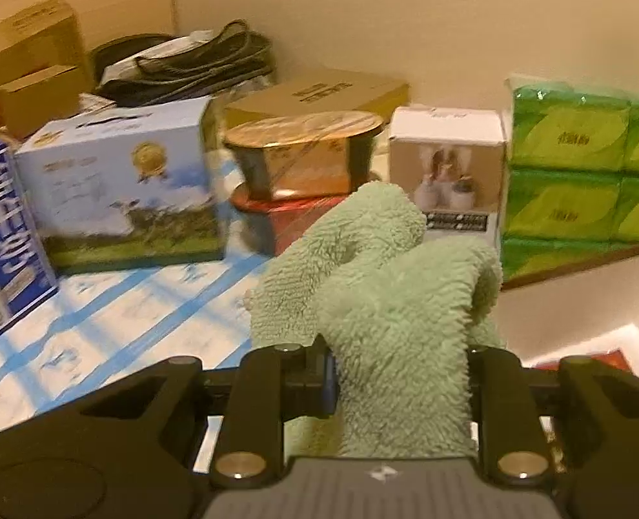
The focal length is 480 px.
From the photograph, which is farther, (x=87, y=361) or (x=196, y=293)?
(x=196, y=293)

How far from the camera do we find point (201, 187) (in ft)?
1.992

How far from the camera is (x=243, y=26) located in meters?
1.252

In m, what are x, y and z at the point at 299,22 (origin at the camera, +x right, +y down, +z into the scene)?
(-0.069, -0.654, 1.227)

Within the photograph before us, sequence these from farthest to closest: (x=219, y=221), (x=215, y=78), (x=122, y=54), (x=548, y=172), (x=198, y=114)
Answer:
1. (x=122, y=54)
2. (x=215, y=78)
3. (x=219, y=221)
4. (x=198, y=114)
5. (x=548, y=172)

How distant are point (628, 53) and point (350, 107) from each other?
0.621 meters

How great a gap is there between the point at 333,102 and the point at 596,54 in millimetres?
594

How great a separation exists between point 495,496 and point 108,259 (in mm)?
678

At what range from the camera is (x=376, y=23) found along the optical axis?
110.6 centimetres

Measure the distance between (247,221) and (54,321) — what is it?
0.991ft

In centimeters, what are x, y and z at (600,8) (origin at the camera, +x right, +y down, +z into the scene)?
(58.0, -52.1, 78.2)

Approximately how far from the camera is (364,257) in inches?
5.66

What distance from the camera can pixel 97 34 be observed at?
127.6cm

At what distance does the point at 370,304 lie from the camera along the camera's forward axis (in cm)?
11.6

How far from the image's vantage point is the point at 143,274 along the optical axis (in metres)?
0.649

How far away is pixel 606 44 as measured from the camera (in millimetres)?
816

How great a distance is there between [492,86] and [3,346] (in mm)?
1095

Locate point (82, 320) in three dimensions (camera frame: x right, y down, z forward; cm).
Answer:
(-30.9, 8.4, 57.0)

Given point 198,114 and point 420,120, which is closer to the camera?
point 420,120

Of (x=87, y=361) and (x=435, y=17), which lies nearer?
(x=87, y=361)

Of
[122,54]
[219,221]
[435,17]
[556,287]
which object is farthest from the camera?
[122,54]

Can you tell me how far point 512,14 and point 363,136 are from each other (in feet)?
2.059

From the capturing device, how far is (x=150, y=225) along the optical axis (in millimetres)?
627
